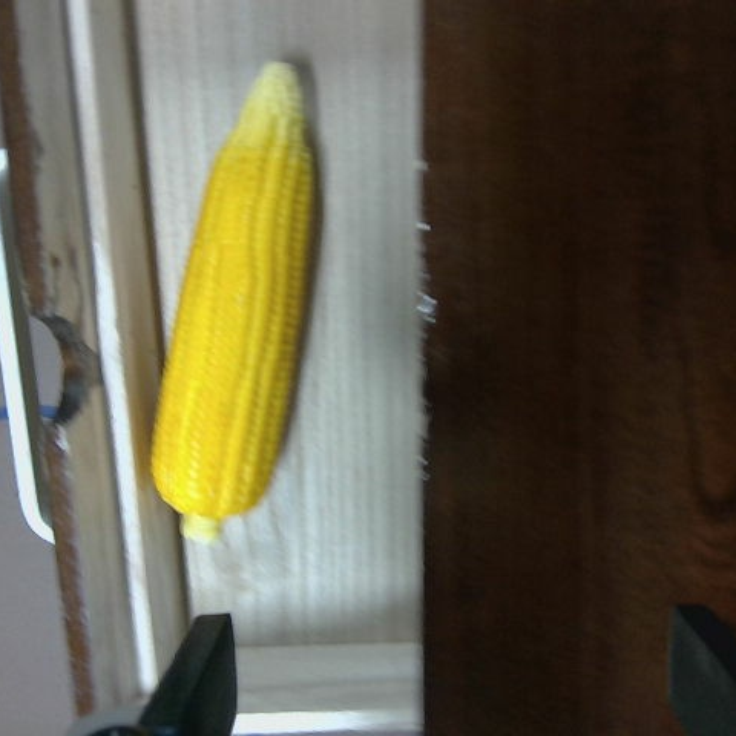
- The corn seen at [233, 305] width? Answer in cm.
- roughly 4.8 cm
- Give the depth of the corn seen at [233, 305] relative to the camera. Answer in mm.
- roughly 261 mm
